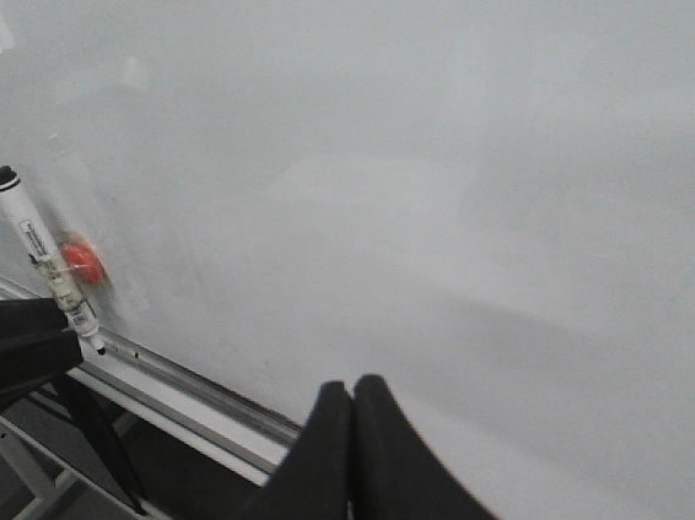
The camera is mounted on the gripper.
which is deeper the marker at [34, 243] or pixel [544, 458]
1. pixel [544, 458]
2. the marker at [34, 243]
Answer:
2
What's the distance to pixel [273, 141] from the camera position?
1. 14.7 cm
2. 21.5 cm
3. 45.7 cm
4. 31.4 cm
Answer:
2
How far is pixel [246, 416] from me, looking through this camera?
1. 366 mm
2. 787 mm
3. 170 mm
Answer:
1
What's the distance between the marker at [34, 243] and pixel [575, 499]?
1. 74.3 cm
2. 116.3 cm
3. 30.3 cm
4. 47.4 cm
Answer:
3
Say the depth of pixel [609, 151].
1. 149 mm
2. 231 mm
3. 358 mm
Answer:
1
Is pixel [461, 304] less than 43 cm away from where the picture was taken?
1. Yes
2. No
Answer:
1
